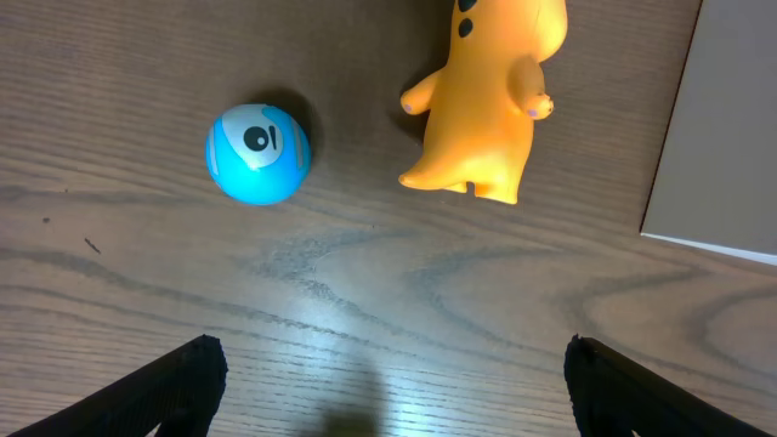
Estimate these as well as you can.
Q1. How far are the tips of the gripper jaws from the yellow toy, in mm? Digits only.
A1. 159

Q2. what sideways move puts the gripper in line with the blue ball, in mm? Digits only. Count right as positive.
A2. -70

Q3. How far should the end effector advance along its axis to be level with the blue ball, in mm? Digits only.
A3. 132

